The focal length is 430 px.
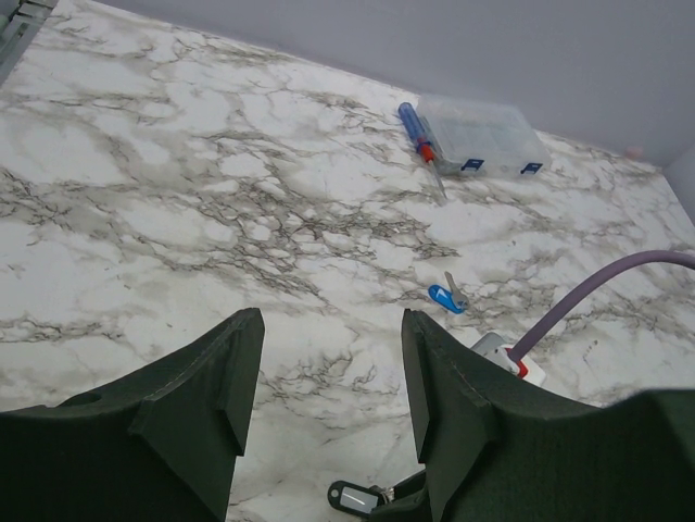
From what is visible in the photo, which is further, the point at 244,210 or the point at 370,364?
the point at 244,210

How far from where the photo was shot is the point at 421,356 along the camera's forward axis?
0.382 ft

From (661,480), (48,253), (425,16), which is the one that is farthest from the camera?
(425,16)

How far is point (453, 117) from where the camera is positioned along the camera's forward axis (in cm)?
65.2

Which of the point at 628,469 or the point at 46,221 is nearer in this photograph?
the point at 628,469

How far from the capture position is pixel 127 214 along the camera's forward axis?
42.7 centimetres

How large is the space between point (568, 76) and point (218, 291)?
26.89 inches

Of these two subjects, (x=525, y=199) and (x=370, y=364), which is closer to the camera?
(x=370, y=364)

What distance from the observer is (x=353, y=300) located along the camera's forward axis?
46.3 centimetres

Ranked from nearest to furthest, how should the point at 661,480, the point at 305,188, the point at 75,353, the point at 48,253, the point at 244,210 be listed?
the point at 661,480
the point at 75,353
the point at 48,253
the point at 244,210
the point at 305,188

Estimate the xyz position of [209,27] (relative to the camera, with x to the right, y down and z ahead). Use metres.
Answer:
(-0.212, -0.356, 0.630)

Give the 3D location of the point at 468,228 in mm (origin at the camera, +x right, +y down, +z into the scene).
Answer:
(162, -51, 586)

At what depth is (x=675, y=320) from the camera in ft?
2.083

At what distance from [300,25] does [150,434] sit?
0.690 m

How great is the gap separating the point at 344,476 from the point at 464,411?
1.089 ft

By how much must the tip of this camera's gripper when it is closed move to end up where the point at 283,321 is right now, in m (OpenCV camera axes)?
(-0.060, 0.036, 0.274)

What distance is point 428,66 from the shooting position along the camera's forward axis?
700 millimetres

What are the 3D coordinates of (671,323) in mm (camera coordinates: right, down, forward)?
(477, 85, 626)

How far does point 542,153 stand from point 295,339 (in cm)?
50.7

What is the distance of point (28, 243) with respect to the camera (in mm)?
380

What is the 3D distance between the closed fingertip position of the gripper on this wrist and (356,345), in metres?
0.293

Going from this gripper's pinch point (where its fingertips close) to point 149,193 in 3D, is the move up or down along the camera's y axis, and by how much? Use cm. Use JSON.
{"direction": "up", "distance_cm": 9.7}

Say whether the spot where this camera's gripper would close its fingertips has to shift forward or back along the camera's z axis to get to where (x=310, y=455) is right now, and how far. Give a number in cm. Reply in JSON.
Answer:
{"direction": "forward", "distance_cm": 21.6}

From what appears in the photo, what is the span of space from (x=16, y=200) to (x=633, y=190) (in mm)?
949

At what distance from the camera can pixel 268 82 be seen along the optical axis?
0.611 meters

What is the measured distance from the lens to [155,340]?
373mm

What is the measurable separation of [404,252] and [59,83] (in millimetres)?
449
